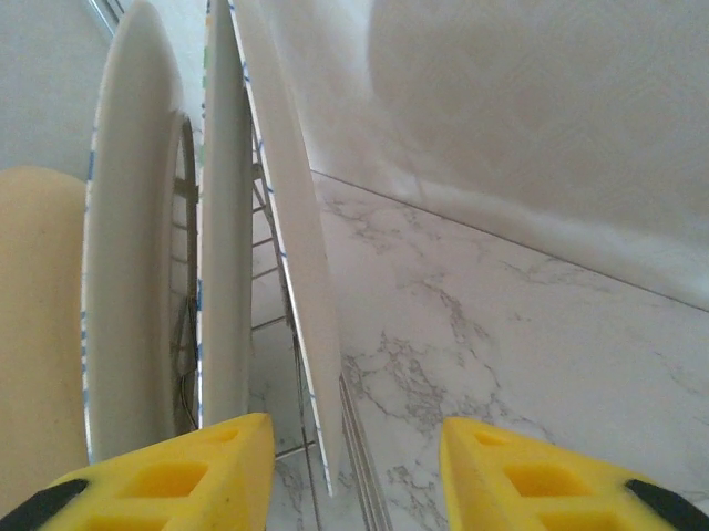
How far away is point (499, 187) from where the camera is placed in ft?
1.075

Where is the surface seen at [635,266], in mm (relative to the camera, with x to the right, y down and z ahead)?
(185, -2, 285)

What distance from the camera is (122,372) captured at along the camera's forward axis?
0.112m

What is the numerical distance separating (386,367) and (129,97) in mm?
234

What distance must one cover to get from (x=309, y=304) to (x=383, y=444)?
181 mm

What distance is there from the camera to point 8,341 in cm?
15.3

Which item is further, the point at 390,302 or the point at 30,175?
the point at 390,302

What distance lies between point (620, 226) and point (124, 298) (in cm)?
28.1

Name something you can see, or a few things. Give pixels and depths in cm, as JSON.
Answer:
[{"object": "rearmost plate", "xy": [286, 221], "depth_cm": 10.7}]

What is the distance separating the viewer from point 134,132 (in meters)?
0.122

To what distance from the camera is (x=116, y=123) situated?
114 millimetres

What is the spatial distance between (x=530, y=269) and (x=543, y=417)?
120 millimetres

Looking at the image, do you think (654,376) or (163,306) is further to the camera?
(654,376)

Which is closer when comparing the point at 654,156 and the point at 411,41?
the point at 654,156

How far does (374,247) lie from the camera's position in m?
0.401

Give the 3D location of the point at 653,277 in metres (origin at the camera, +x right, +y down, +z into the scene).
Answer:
(0.193, 0.005, 0.280)

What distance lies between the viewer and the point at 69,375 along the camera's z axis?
166 mm

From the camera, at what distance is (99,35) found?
0.685 metres
